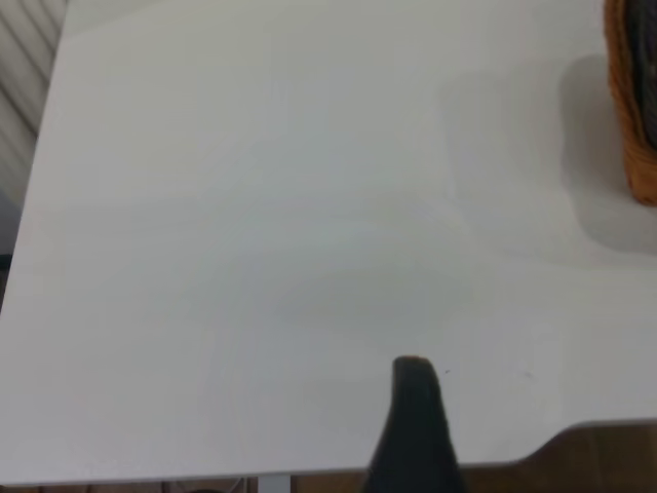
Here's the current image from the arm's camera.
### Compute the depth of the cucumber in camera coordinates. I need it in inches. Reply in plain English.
I don't see any cucumber in this image.

